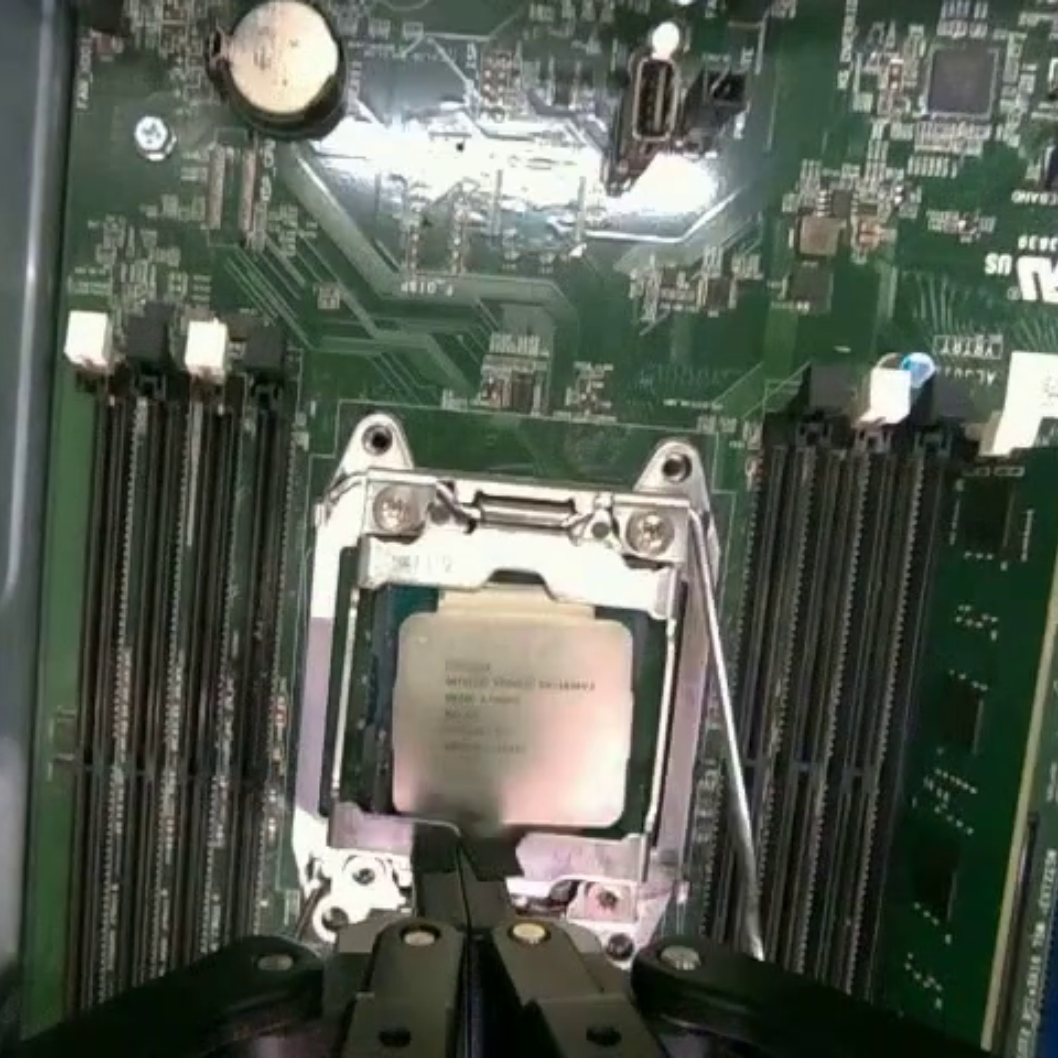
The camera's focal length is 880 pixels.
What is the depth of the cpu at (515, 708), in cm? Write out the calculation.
Actual size ~ 4.4 cm
Edge pixels: (394, 703), (632, 713)
Apparent size = sqrt((632 - 394)**2 + (713 - 703)**2) = 238 px
Distance from the camera = focal length * actual size / apparent size = 880 * 4.4 / 238 = 16.3 cm
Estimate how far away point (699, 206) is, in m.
0.161
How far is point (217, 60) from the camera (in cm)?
15.7
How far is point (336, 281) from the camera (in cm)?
16.4
